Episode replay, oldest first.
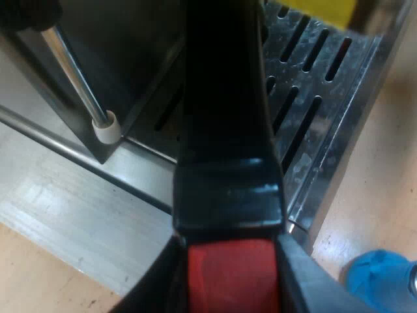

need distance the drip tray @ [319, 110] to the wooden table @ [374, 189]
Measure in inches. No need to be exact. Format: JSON {"value_in": 3}
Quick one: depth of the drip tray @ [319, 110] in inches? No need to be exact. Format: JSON {"value_in": 10}
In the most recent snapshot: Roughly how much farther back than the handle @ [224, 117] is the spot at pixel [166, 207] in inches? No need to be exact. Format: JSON {"value_in": 5}
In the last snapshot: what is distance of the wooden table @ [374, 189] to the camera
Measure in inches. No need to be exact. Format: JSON {"value_in": 11}
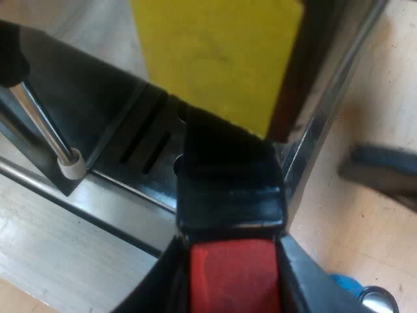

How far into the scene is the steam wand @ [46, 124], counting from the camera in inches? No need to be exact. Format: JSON {"value_in": 7}
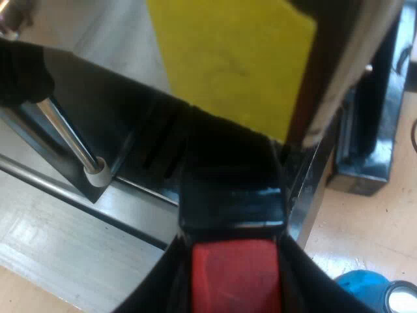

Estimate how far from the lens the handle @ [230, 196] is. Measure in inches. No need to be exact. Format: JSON {"value_in": 4}
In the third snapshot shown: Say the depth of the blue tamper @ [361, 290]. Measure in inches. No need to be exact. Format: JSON {"value_in": 10}
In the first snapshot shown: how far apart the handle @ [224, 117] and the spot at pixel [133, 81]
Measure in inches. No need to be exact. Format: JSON {"value_in": 6}
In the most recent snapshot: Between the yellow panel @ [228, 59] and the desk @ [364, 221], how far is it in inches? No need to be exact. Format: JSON {"value_in": 11}
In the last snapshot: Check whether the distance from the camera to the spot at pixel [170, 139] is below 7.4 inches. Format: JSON {"value": false}
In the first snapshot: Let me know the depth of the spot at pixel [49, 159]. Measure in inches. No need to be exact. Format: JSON {"value_in": 10}
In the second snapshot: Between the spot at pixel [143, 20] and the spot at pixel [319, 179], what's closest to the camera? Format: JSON {"value": "spot at pixel [143, 20]"}
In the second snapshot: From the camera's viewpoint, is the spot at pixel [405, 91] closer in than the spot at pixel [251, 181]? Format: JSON {"value": false}
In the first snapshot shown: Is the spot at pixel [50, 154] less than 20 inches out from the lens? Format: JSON {"value": true}
